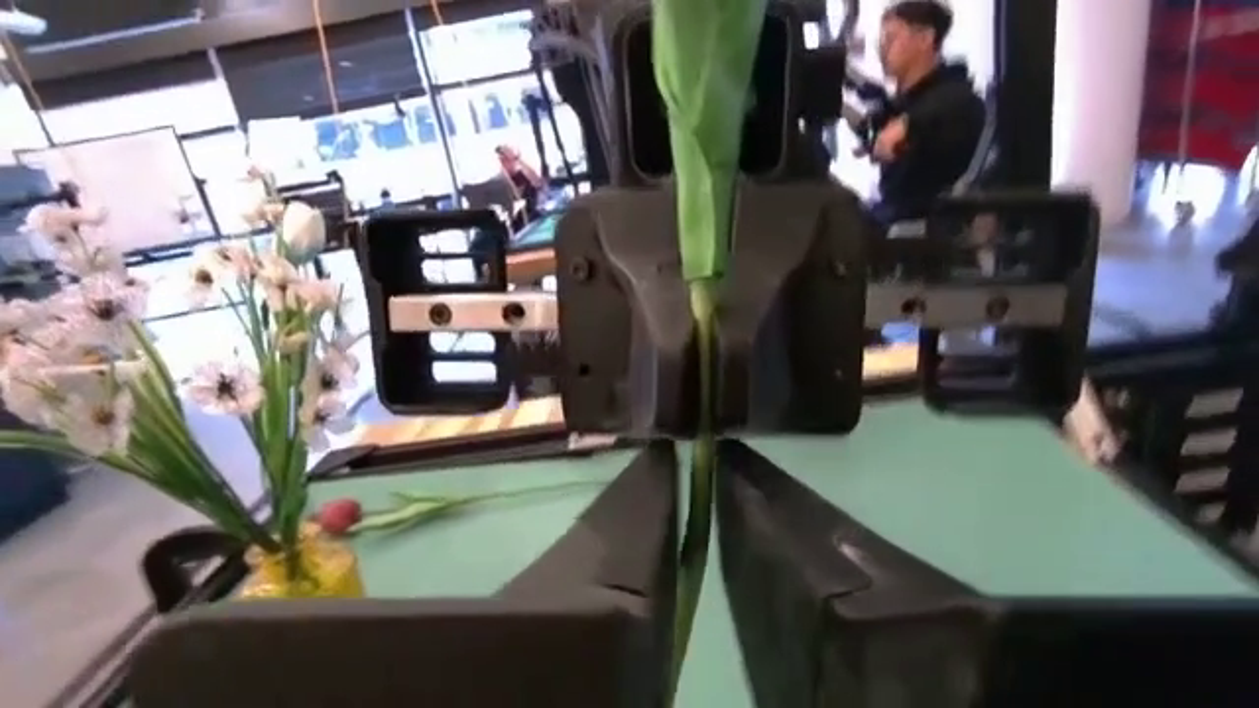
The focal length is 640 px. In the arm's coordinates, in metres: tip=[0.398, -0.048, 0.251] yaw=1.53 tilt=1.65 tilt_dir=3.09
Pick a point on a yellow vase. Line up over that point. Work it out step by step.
Yellow vase: pixel (325, 579)
Where the gripper would land: (694, 471)
Error right in the image ≈ -0.243 m
Error up in the image ≈ 0.260 m, ignoring height (the point only appears below the landing spot because of the viewpoint)
Image right, in the arm's axes = (cos(yaw), sin(yaw)) = (cos(1.53), sin(1.53)) = (0.041, 0.999)
Image up, in the arm's axes = (-sin(yaw), cos(yaw)) = (-0.999, 0.041)
Move = error right · image right + error up · image up = -0.243 · (0.041, 0.999) + 0.260 · (-0.999, 0.041) = (-0.270, -0.232) m
New position = tip + move = (0.398, -0.048) + (-0.270, -0.232) = (0.128, -0.280) m
Length of the move = √((-0.270)² + (-0.232)²) = 0.356 m
Lined up before moving (within 0.02 m)? 0.356 ≥ 0.02, so no
